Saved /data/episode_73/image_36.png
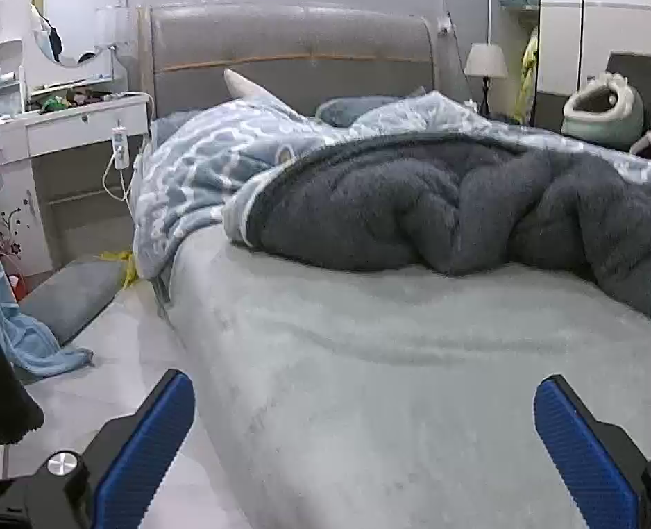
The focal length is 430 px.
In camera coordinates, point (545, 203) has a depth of 20 in.
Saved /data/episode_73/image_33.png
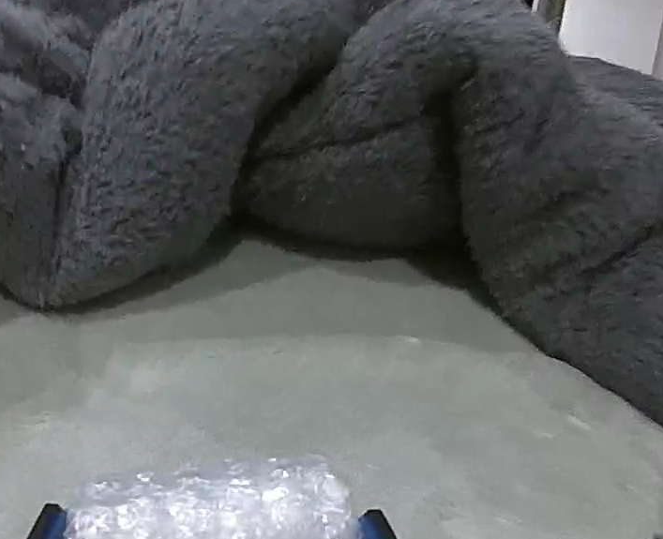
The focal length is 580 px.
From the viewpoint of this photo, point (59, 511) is 4 in away.
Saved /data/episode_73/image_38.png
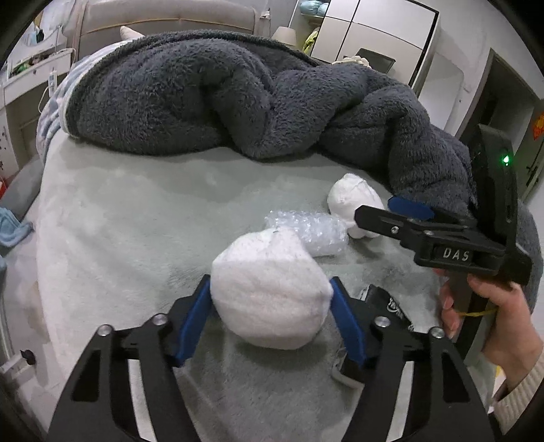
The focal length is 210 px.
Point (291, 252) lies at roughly 4 in from the camera.
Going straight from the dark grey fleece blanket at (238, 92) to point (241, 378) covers 10 in.
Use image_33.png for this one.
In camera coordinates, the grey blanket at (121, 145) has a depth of 9 in.
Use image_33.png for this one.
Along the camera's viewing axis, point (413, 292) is 12 in out.
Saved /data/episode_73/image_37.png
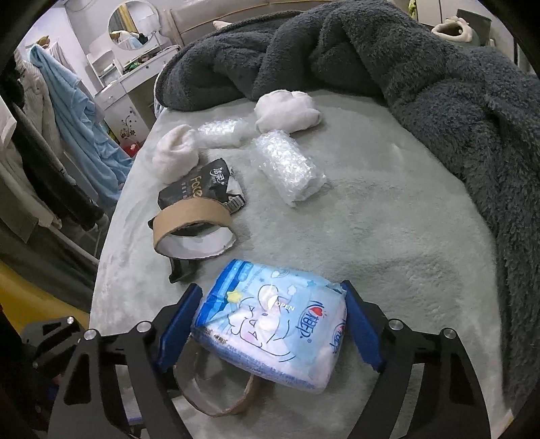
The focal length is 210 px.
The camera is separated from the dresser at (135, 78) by 38 in.
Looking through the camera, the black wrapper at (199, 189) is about 7 in away.
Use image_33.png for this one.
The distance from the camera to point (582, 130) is 10 in.
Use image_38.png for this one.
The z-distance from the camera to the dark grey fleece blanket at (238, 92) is 7 in.
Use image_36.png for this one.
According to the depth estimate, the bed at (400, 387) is 14 in from the camera.
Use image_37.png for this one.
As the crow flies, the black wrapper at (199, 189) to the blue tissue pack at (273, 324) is 5 in.
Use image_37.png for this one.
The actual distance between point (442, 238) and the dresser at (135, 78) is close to 70 in.
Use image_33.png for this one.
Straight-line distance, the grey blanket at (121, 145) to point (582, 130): 8 in.
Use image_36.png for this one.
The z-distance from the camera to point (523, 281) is 21 in.
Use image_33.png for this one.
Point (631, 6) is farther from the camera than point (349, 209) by 63 in.
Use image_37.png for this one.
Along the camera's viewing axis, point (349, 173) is 6 in out.
